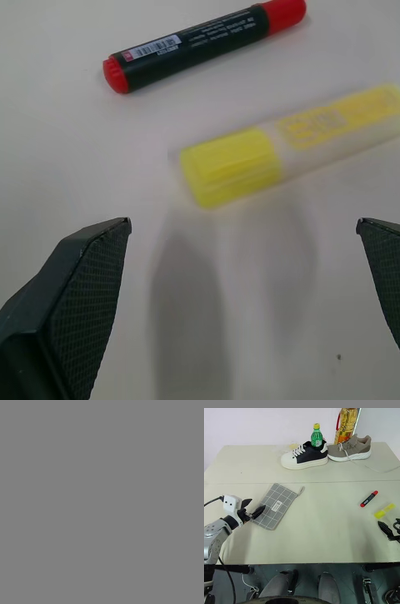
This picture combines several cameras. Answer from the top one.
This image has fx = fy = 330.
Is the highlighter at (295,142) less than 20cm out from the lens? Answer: Yes
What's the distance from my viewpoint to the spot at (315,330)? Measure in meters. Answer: About 0.10m
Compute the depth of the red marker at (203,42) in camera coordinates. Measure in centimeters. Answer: About 16cm
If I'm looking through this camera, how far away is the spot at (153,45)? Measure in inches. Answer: About 6in
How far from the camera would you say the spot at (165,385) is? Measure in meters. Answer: About 0.10m
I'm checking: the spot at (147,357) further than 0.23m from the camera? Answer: No
